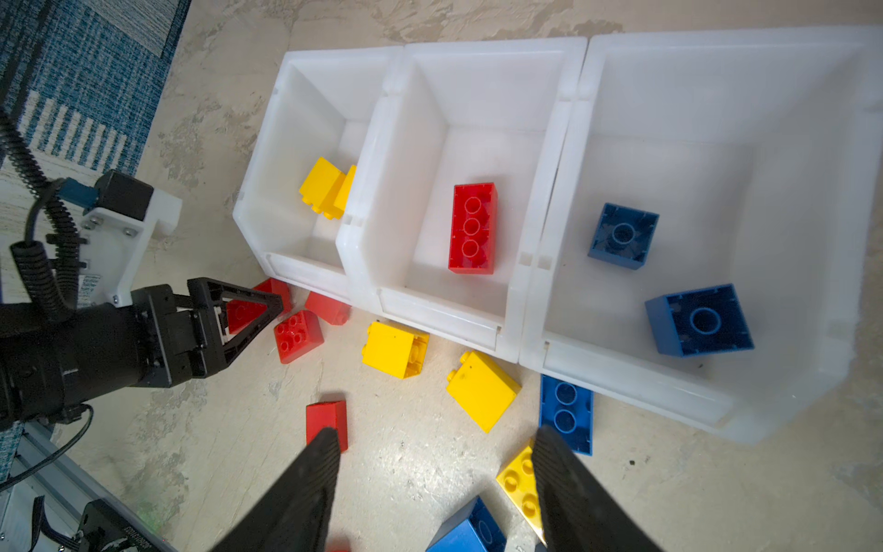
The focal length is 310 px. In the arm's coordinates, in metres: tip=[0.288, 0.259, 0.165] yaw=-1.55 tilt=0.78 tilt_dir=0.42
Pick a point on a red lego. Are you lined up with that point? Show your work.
Red lego: at (473, 221)
Going straight down, the gripper lands at: (502, 400)
Gap right in the image ≈ -0.018 m
Gap up in the image ≈ 0.120 m
Image right, in the arm's axes = (cos(yaw), sin(yaw)) = (cos(-1.55), sin(-1.55)) = (0.021, -1.000)
Image up, in the arm's axes = (-sin(yaw), cos(yaw)) = (1.000, 0.021)
Move = gap right * image right + gap up * image up = -0.018 * (0.021, -1.000) + 0.120 * (1.000, 0.021) = (0.120, 0.021) m
Goal = tip + move = (0.288, 0.259) + (0.120, 0.021) = (0.408, 0.280) m
Distance to move = sqrt(0.120^2 + 0.021^2) = 0.122 m
Lined up (within 0.02 m)? 0.122 >= 0.02, so no
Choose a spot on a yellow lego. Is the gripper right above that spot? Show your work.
Yellow lego: at (483, 388)
Going straight down, the gripper lands at: (502, 400)
Gap right in the image ≈ -0.013 m
Gap up in the image ≈ 0.007 m
Image right, in the arm's axes = (cos(yaw), sin(yaw)) = (cos(-1.55), sin(-1.55)) = (0.021, -1.000)
Image up, in the arm's axes = (-sin(yaw), cos(yaw)) = (1.000, 0.021)
Move = gap right * image right + gap up * image up = -0.013 * (0.021, -1.000) + 0.007 * (1.000, 0.021) = (0.007, 0.013) m
Goal = tip + move = (0.288, 0.259) + (0.007, 0.013) = (0.295, 0.272) m
Distance to move = sqrt(0.007^2 + 0.013^2) = 0.015 m
Lined up (within 0.02 m)? 0.015 < 0.02, so yes
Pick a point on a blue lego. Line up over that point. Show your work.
Blue lego: at (697, 320)
Going straight down, the gripper lands at: (502, 400)
Gap right in the image ≈ 0.111 m
Gap up in the image ≈ 0.046 m
Image right, in the arm's axes = (cos(yaw), sin(yaw)) = (cos(-1.55), sin(-1.55)) = (0.021, -1.000)
Image up, in the arm's axes = (-sin(yaw), cos(yaw)) = (1.000, 0.021)
Move = gap right * image right + gap up * image up = 0.111 * (0.021, -1.000) + 0.046 * (1.000, 0.021) = (0.048, -0.110) m
Goal = tip + move = (0.288, 0.259) + (0.048, -0.110) = (0.336, 0.149) m
Distance to move = sqrt(0.048^2 + (-0.110)^2) = 0.120 m
Lined up already (within 0.02 m)? 0.120 >= 0.02, so no
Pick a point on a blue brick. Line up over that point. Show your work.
Blue brick: at (565, 401)
Going straight down, the gripper lands at: (502, 400)
Gap right in the image ≈ 0.039 m
Gap up in the image ≈ 0.000 m
Image right, in the arm's axes = (cos(yaw), sin(yaw)) = (cos(-1.55), sin(-1.55)) = (0.021, -1.000)
Image up, in the arm's axes = (-sin(yaw), cos(yaw)) = (1.000, 0.021)
Move = gap right * image right + gap up * image up = 0.039 * (0.021, -1.000) + 0.000 * (1.000, 0.021) = (0.001, -0.039) m
Goal = tip + move = (0.288, 0.259) + (0.001, -0.039) = (0.289, 0.220) m
Distance to move = sqrt(0.001^2 + (-0.039)^2) = 0.039 m
Lined up already (within 0.02 m)? 0.039 >= 0.02, so no
